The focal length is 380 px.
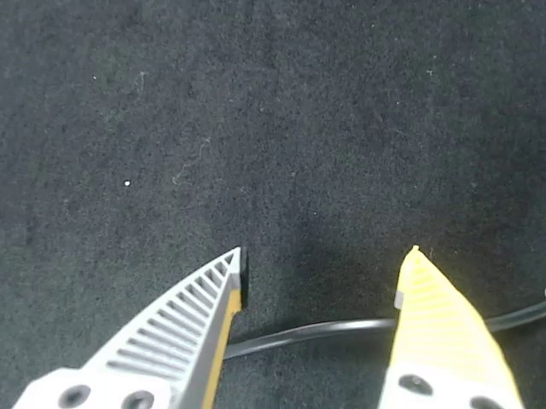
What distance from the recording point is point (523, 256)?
14.7 centimetres

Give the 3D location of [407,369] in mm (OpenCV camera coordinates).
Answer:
(26, 32, 76)

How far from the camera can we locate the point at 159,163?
0.161 metres

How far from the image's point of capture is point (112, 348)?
3.32 inches

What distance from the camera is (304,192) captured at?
155mm

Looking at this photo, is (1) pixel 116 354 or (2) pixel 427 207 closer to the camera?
(1) pixel 116 354

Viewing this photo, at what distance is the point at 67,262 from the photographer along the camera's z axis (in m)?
0.159

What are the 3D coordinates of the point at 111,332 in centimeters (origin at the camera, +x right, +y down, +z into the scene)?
(-6.4, 5.1, 15.4)

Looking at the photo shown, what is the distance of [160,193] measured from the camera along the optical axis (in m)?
0.159

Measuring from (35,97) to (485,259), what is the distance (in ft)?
0.648

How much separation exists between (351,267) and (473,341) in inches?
2.63

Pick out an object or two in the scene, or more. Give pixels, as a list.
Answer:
- black cord (316, 331)

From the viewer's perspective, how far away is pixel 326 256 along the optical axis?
0.151 meters

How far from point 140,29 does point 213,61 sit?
37 millimetres

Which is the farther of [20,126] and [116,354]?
[20,126]

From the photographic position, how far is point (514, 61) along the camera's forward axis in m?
0.159

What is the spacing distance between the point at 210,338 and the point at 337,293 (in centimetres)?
7.0

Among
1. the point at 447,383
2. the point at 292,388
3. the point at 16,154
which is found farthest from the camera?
the point at 16,154
